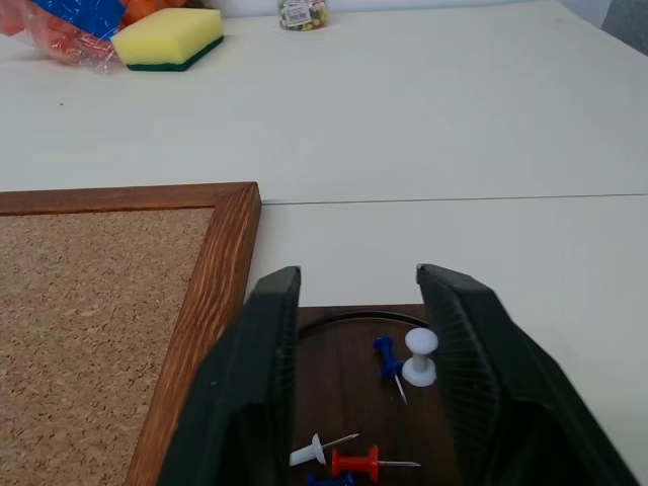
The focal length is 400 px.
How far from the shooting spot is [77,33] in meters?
0.407

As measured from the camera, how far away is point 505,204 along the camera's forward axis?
221mm

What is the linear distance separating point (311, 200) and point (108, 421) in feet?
0.472

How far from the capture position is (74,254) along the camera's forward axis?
0.180m

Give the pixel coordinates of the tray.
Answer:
[348,405]

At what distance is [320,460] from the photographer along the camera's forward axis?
0.117 metres

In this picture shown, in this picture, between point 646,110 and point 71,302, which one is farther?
point 646,110

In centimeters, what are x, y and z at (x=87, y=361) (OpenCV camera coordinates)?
(-8.2, 4.2, 14.0)

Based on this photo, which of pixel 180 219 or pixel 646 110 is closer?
pixel 180 219

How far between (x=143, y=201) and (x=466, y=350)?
0.601 feet

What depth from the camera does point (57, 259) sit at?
0.179 m

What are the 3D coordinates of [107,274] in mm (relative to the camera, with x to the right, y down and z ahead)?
(-91, 14, 170)

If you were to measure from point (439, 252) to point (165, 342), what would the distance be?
0.427 feet

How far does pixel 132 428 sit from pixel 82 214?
4.93 inches

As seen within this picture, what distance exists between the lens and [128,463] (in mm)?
114

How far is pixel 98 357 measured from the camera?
0.141 meters

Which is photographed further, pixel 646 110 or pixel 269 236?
pixel 646 110

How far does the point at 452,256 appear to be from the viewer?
0.194 m
